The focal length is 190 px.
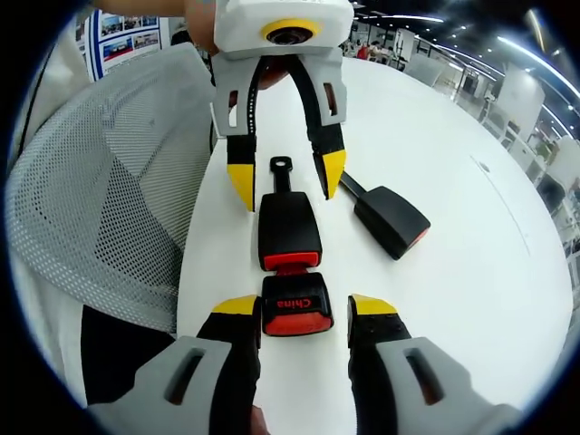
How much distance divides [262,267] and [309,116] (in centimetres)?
12.7

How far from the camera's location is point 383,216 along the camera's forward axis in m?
0.173

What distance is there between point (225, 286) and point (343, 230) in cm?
13.0

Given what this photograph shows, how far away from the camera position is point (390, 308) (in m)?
0.086

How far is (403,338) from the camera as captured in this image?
0.061 metres

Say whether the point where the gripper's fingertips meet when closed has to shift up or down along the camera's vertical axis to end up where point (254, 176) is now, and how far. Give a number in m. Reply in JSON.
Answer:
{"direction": "up", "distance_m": 0.095}

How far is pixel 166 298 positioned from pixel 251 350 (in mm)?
132

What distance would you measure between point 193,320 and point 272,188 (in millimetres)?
168

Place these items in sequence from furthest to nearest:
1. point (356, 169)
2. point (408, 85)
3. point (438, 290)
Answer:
point (408, 85) > point (356, 169) > point (438, 290)

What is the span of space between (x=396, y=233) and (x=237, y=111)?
6.53 inches

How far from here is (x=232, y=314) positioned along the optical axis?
0.082 meters

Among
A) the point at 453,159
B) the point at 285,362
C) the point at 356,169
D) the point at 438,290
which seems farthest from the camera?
the point at 453,159

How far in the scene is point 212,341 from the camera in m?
0.061

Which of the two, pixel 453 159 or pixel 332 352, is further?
pixel 453 159

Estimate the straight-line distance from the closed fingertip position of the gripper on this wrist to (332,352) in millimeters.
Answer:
52

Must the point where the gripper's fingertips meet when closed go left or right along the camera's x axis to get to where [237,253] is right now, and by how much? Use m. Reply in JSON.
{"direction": "left", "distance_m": 0.059}

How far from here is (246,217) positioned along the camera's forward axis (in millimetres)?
204

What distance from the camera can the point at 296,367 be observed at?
4.66 inches

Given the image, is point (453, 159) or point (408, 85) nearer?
point (453, 159)

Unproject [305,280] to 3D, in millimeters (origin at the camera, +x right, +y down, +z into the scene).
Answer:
(8, 45, 137)

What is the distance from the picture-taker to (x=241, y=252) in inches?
7.05

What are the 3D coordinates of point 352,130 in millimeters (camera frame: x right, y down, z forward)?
(110, -169, 329)

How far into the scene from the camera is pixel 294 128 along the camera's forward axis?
331 millimetres

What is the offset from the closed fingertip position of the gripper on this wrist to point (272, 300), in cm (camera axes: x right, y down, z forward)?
(-2.0, -0.6, -0.2)

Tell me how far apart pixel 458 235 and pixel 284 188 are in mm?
251

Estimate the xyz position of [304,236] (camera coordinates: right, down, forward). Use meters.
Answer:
(0.008, 0.014, 0.154)

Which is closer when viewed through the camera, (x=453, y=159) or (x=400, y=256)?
(x=400, y=256)
